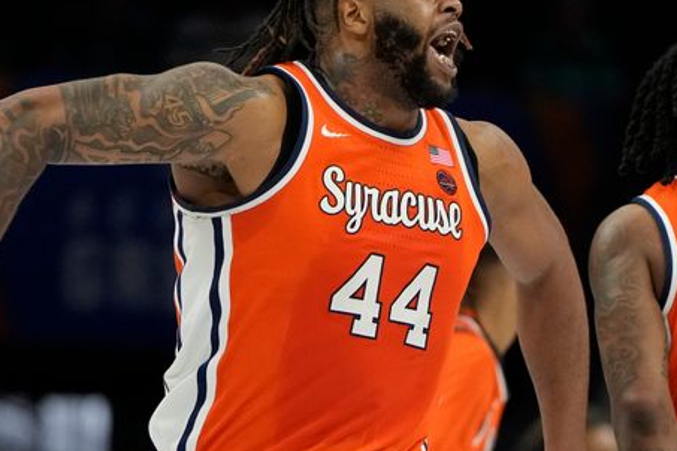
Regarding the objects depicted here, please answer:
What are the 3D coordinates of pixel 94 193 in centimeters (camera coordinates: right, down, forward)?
(-138, -18, 2049)

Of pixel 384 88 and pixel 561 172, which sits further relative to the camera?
pixel 561 172

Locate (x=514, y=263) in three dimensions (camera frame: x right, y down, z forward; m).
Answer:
(0.42, 0.09, 8.52)

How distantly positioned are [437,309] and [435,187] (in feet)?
0.88

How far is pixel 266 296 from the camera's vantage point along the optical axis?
7509mm

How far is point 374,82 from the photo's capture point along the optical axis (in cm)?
793

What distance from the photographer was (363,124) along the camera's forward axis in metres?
7.77

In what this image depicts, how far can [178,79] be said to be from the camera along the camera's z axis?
727 centimetres

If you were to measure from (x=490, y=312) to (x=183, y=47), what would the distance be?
408 inches

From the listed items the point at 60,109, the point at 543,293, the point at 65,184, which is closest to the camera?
the point at 60,109

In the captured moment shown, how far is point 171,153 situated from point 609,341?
44.9 inches

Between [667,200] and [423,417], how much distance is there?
73cm

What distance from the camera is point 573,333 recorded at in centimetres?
858

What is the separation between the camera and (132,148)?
7111mm

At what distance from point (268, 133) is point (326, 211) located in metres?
0.21

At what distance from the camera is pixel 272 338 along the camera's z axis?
755cm

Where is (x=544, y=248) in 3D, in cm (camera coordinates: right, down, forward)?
(49, 5, 848)

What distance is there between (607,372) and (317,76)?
35.5 inches

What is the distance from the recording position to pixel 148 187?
2045 cm

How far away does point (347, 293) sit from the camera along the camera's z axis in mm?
7579

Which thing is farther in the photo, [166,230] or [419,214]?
[166,230]

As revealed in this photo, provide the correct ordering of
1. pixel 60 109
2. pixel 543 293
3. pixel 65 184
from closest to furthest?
pixel 60 109 < pixel 543 293 < pixel 65 184

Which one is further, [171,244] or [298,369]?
[171,244]
